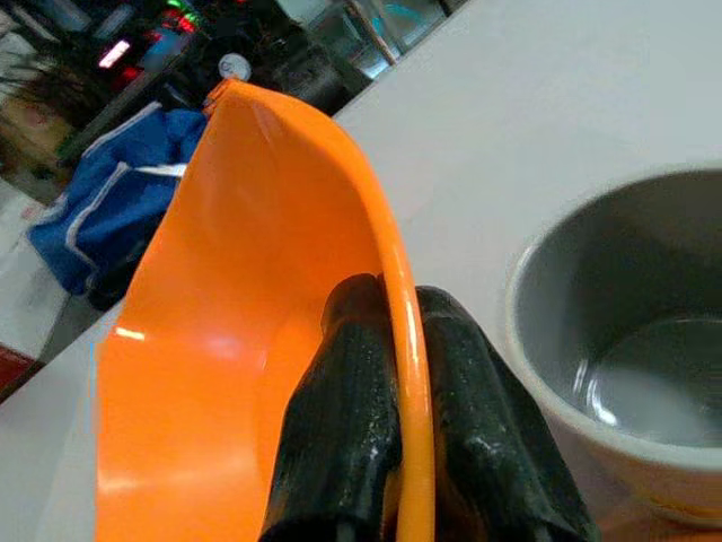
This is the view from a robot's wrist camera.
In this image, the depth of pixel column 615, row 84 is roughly 27.7 cm.
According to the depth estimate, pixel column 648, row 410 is 16.0 cm from the camera.
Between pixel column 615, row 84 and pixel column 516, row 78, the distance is 8.7 cm.
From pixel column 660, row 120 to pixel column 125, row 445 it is 30.0 cm.
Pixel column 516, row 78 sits 34.9 cm from the camera.
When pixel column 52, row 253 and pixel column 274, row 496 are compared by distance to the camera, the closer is pixel column 274, row 496.
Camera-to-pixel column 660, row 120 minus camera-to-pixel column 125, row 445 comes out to 4.7 cm.
